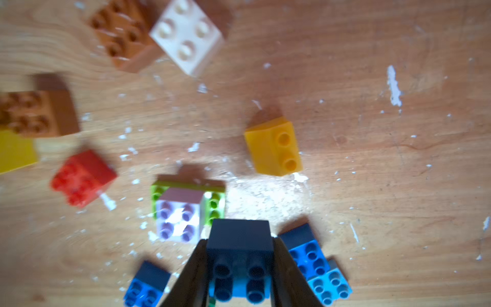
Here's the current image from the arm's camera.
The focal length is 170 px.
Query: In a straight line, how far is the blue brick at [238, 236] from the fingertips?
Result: 20 mm.
